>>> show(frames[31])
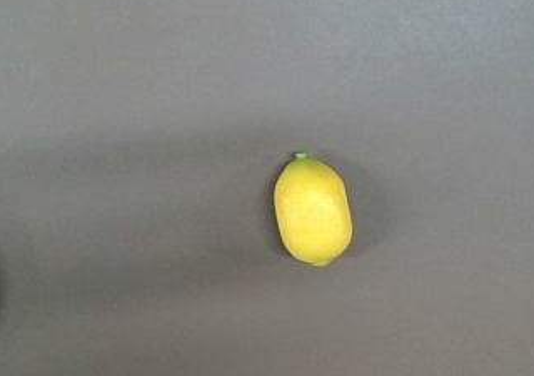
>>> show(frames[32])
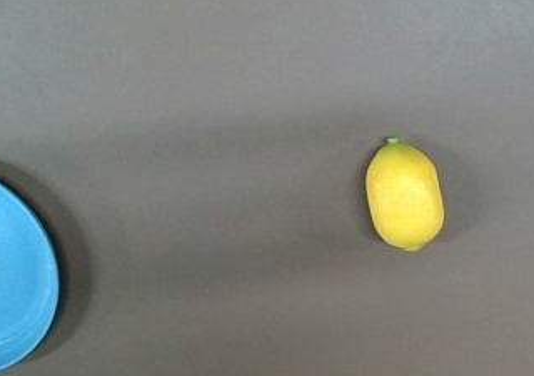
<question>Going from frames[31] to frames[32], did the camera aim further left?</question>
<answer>yes</answer>
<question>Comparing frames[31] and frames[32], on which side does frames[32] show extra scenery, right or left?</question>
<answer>left</answer>
